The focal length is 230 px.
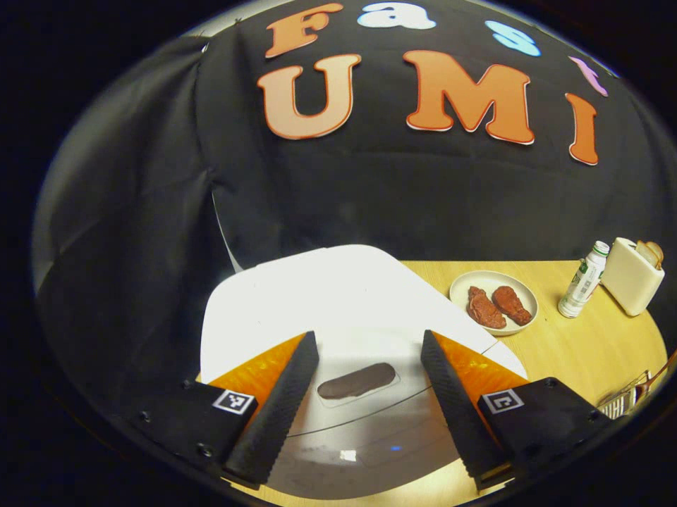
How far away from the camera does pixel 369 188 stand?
0.580 metres

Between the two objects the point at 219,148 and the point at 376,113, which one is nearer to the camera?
the point at 376,113

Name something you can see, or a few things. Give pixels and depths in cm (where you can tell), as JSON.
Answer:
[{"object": "white rice cooker", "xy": [340, 302]}, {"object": "plate", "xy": [494, 281], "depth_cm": 42.3}, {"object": "small white bottle", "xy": [583, 279]}, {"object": "dark oval button", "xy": [357, 380]}, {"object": "white toaster", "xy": [631, 277]}]

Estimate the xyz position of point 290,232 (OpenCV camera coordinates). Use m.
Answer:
(-0.161, -0.078, 0.742)

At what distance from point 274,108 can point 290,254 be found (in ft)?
1.847

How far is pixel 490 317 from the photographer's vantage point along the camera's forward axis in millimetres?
330

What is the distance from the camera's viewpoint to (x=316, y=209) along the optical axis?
0.665 m

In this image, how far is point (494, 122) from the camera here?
0.368 metres

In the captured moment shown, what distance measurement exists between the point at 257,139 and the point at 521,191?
799mm

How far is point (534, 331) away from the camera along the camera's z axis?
10.86 inches

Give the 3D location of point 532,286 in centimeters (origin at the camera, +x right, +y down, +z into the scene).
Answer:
(46.3, 9.1, 39.2)

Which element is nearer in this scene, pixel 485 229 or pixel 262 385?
pixel 262 385

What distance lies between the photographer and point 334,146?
0.542 metres

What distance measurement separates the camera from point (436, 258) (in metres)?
0.637

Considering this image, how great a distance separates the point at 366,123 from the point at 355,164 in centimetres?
13.0

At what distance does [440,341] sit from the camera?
0.428ft

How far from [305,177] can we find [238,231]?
35.9 cm

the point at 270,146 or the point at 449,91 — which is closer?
the point at 449,91
